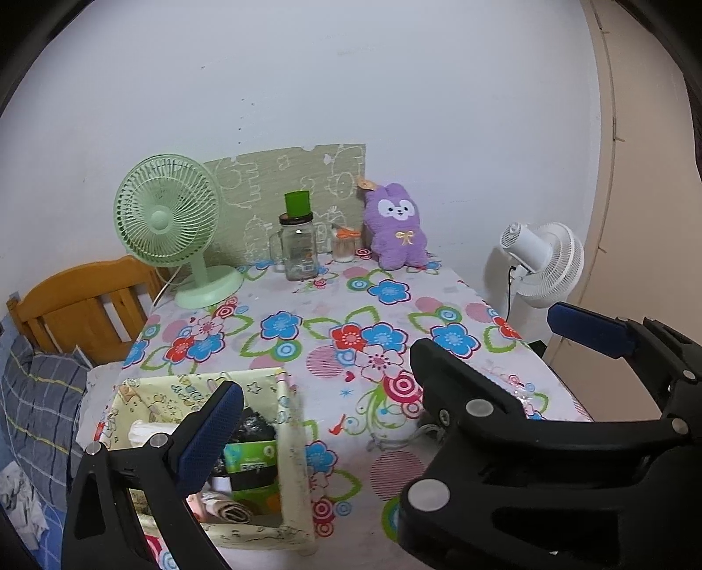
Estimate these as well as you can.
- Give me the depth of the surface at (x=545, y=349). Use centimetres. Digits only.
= 123.4
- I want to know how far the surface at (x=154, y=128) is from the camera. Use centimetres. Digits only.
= 40.5
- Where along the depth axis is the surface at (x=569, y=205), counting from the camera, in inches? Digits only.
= 31.4
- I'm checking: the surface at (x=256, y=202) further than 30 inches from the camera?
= No.
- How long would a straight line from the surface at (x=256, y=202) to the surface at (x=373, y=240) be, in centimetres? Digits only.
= 30.3
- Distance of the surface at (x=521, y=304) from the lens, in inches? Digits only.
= 40.8
